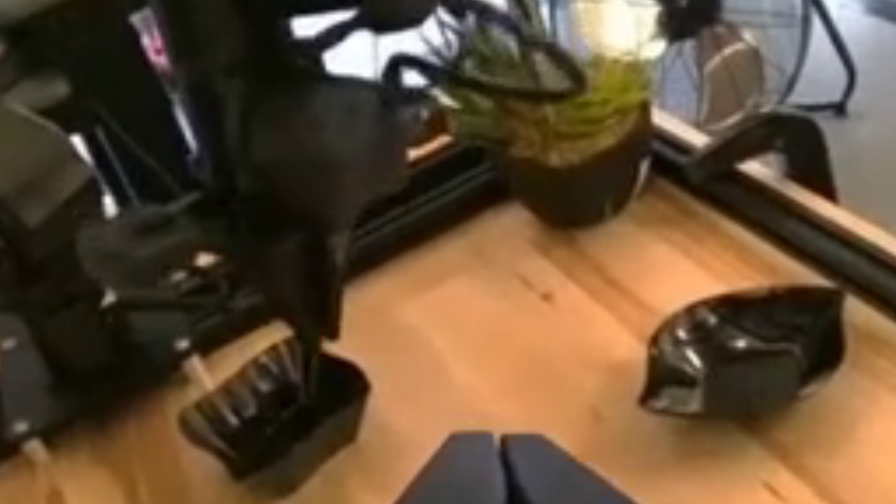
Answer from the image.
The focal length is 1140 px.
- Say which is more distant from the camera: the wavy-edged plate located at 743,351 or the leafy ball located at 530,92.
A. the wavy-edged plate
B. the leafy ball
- B
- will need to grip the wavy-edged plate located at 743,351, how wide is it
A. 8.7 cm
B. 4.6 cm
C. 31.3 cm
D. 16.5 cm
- A
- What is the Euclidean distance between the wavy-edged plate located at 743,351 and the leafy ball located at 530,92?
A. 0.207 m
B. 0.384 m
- A
